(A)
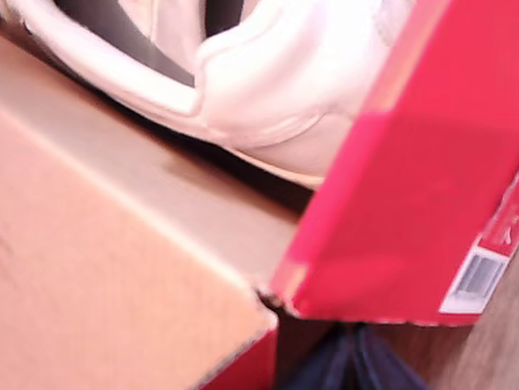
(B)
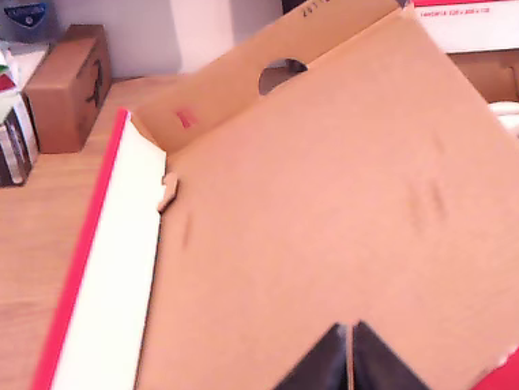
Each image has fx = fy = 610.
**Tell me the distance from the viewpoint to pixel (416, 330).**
200 millimetres

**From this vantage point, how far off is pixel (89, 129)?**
521 millimetres

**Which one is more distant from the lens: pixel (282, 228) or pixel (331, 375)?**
pixel (282, 228)

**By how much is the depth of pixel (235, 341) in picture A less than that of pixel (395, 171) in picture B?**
161 millimetres

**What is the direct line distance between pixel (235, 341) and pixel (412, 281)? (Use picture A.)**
44 millimetres

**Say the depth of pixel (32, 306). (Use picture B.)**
347 millimetres

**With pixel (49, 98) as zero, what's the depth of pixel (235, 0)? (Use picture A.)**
58 millimetres

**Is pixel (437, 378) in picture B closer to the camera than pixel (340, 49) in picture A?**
no

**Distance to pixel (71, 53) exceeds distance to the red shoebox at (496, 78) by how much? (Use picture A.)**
74 millimetres

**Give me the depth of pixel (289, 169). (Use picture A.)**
186 millimetres

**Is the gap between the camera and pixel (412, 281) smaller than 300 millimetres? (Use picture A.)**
yes

